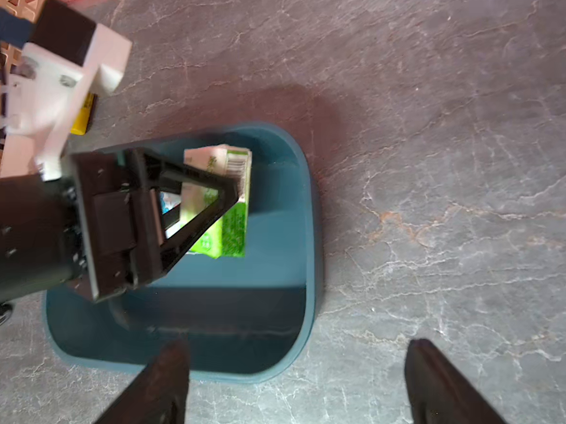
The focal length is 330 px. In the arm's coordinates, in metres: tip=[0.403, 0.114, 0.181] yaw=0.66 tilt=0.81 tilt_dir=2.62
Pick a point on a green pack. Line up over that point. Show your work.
Green pack: pixel (229, 233)
Going straight down, the gripper lands at: (377, 308)
Offset right in the image ~ -0.089 m
Offset up in the image ~ 0.049 m
Image right, in the arm's axes = (cos(yaw), sin(yaw)) = (cos(0.66), sin(0.66)) = (0.790, 0.613)
Image up, in the arm's axes = (-sin(yaw), cos(yaw)) = (-0.613, 0.790)
Move = offset right * image right + offset up * image up = -0.089 * (0.790, 0.613) + 0.049 * (-0.613, 0.790) = (-0.100, -0.016) m
New position = tip + move = (0.403, 0.114) + (-0.100, -0.016) = (0.303, 0.098) m
Distance to move = sqrt((-0.100)**2 + (-0.016)**2) = 0.101 m
Lined up before the move (within 0.02 m)? 0.101 >= 0.02, so no
